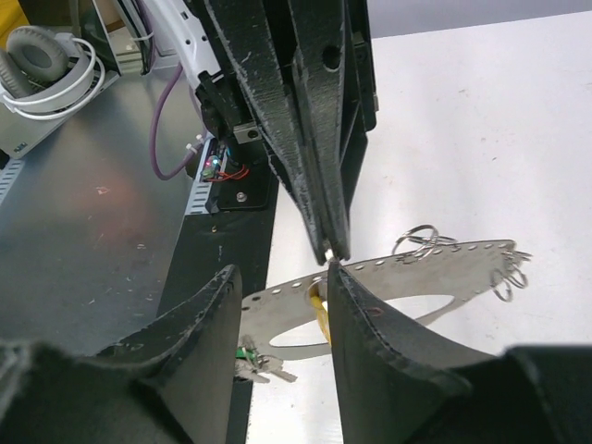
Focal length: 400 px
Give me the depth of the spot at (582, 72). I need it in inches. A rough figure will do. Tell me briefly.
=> About 22 inches from the camera.
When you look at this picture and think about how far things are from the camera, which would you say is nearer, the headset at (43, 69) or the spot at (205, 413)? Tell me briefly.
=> The nearer one is the spot at (205, 413).
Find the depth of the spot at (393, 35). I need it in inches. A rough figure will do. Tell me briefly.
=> 28 inches.
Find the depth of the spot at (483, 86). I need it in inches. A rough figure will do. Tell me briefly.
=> Looks like 22 inches.
